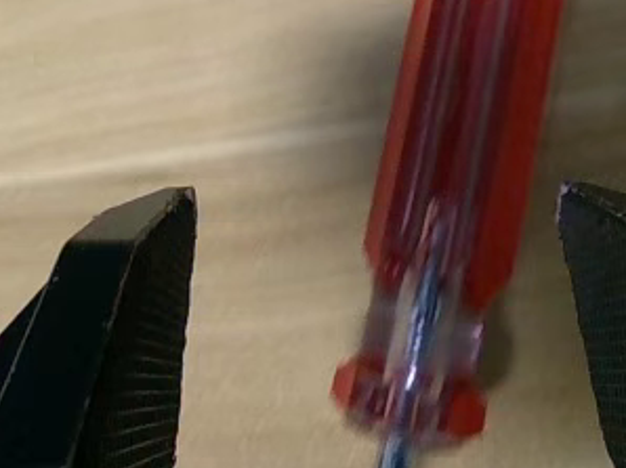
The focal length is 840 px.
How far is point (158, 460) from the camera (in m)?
0.081
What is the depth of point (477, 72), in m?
0.128
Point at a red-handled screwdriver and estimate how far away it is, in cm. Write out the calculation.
Pixel: (461, 162)
Endpoints: (367, 248), (509, 276)
Size in pixels = √((509 − 367)² + (276 − 248)²) = 145 px
Actual size ≈ 2.2 cm
Depth = focal length × actual size / size in pixels = 840 × 2.2 / 145 = 12.7 cm
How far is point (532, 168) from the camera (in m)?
0.130
